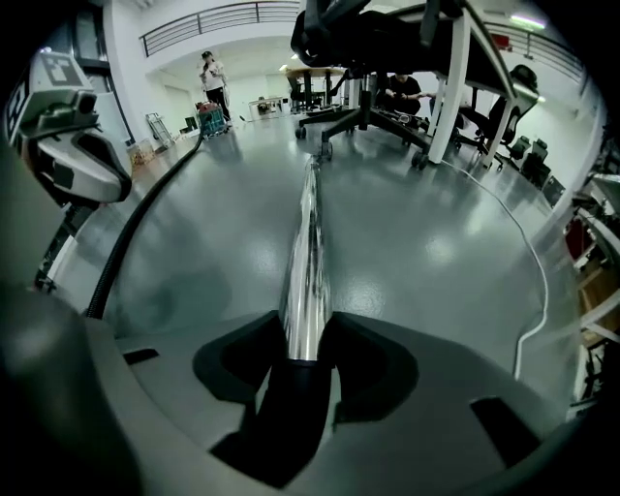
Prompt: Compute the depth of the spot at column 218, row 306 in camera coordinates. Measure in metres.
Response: Its depth is about 0.197 metres.

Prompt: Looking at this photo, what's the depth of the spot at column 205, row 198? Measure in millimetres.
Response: Depth: 407 millimetres.

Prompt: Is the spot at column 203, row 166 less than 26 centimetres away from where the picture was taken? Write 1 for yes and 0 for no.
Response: 0

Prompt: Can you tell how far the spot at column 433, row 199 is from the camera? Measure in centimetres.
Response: Maybe 33.8 centimetres.

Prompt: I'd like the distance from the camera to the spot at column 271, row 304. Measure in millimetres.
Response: I'd say 197 millimetres.

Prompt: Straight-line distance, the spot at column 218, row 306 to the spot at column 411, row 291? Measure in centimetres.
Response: Close to 30.0 centimetres.

